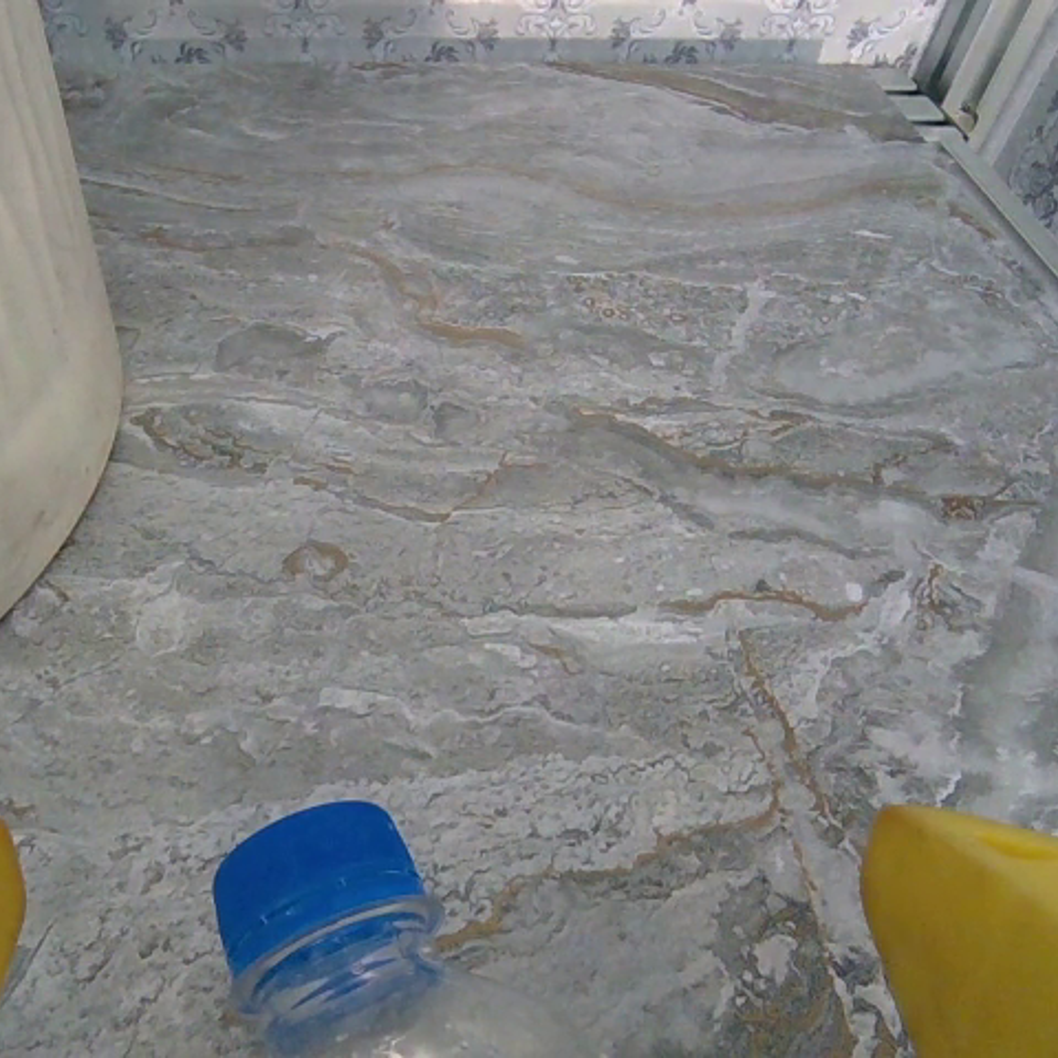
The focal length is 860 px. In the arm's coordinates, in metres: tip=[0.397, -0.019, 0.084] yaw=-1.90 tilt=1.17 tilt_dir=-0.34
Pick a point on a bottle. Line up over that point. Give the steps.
Bottle: pixel (327, 913)
Going straight down, the gripper lands at: (438, 959)
Offset right in the image ≈ -0.015 m
Offset up in the image ≈ 0.003 m
Image right, in the arm's axes = (cos(yaw), sin(yaw)) = (cos(-1.90), sin(-1.90)) = (-0.323, -0.946)
Image up, in the arm's axes = (-sin(yaw), cos(yaw)) = (0.946, -0.323)
Move = offset right × image right + offset up × image up = -0.015 × (-0.323, -0.946) + 0.003 × (0.946, -0.323) = (0.008, 0.013) m
Target = tip + move = (0.397, -0.019) + (0.008, 0.013) = (0.405, -0.006) m
Distance to move = √(0.008² + 0.013²) = 0.015 m
Lined up already (within 0.02 m)? 0.015 < 0.02, so yes
